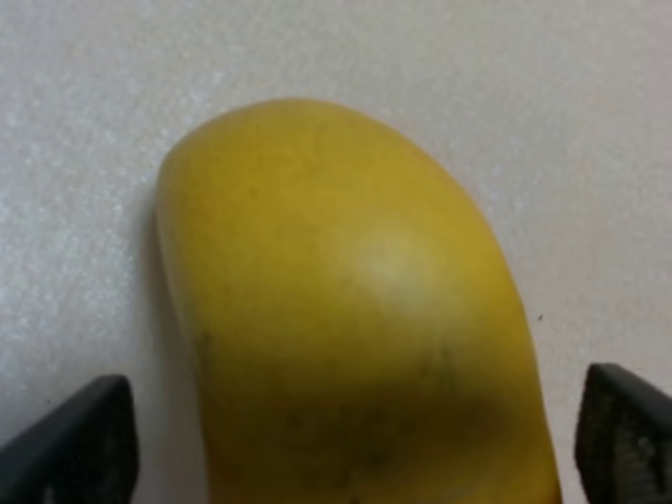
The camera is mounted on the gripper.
How far would the fingers have to move in a straight line to touch the fruit?
(A) 105 millimetres (B) 40 millimetres (C) 65 millimetres
B
